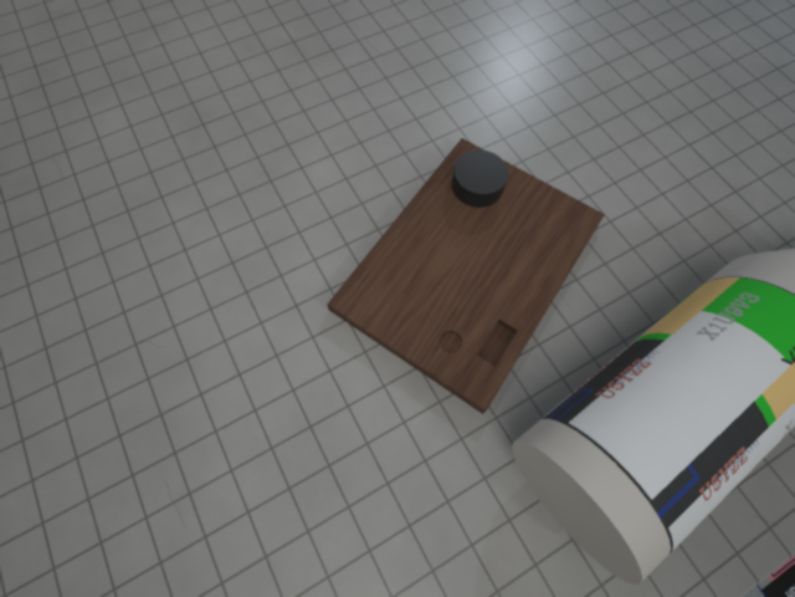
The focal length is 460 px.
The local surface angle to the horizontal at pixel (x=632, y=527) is 18°.
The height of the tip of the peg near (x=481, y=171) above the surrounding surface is 1.3 cm.
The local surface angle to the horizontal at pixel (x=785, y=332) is 3°.
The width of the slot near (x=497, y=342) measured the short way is 1.1 cm.
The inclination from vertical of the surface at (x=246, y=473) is 90°.
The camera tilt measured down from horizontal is 67°.
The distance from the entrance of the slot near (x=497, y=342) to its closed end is 0.5 cm.
